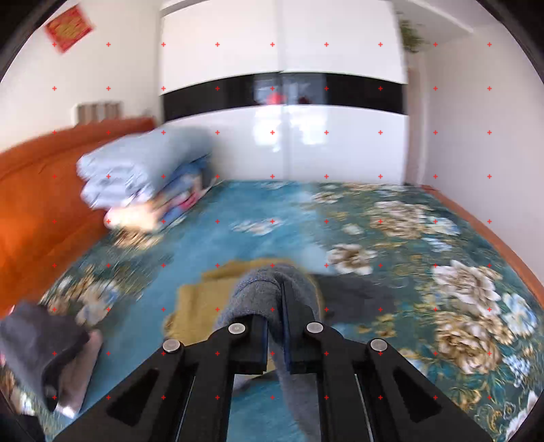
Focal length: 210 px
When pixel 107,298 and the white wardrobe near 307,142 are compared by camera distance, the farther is the white wardrobe near 307,142.
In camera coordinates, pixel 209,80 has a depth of 1275 millimeters.
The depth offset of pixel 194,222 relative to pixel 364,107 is -383 millimeters.
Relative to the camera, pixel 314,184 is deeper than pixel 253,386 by 996 millimeters.
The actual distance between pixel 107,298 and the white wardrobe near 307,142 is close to 1563 millimeters.
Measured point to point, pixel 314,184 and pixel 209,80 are 1181 millimeters apart.
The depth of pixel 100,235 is 810 millimeters.
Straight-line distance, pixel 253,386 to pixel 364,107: 1783 millimeters.
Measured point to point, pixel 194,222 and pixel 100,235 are 541 millimeters apart.
